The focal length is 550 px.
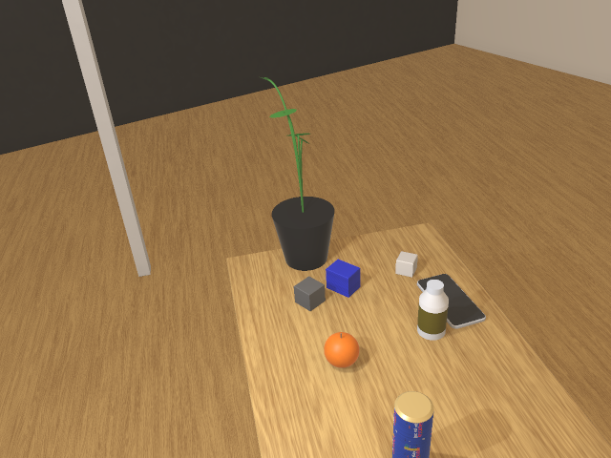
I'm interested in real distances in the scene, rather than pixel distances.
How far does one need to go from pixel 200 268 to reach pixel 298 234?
55.08 inches

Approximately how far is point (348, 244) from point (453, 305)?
12.30 inches

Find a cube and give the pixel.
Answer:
[406, 263]

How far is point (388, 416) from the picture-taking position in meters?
0.896

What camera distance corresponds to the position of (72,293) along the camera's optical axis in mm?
2380

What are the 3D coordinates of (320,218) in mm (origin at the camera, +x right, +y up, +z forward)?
(32, 24, 1187)

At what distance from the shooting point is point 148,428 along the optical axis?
1762 mm

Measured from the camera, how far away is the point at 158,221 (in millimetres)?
2845

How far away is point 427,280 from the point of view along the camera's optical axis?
3.852 ft

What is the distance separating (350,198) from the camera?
292.9cm

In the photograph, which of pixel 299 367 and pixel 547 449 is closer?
pixel 547 449

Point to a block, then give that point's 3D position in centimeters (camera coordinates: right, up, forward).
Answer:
(343, 278), at (7.8, -10.1, 113.3)

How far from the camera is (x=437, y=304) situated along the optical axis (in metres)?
0.993

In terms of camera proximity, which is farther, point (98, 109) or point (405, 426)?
point (98, 109)

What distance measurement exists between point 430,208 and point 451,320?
5.879 ft

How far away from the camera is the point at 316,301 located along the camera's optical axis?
44.22 inches

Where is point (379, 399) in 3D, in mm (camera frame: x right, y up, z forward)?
(124, -287, 926)

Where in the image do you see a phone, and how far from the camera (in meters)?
(458, 302), 1.107 meters

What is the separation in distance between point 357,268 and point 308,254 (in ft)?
0.391

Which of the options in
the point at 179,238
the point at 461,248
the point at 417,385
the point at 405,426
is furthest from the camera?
the point at 179,238
